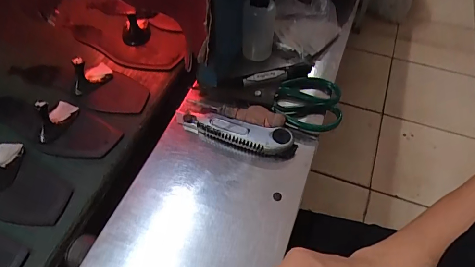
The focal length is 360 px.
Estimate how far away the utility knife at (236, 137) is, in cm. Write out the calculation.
Edges: (177, 122), (297, 146)
True span parallel to the image plane ≈ 16.7 cm
Span in pixels = √((297 - 177)² + (146 - 122)²) = 122 px
Distance from the camera = focal length · true span / span in pixels = 360 · 16.7 / 122 = 49.3 cm
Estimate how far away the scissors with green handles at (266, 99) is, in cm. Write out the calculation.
Edges: (206, 97), (341, 97)
True span parallel to the image plane ≈ 20.4 cm
Span in pixels = 341 - 206 = 135 px
Distance from the camera = focal length · true span / span in pixels = 360 · 20.4 / 135 = 54.4 cm
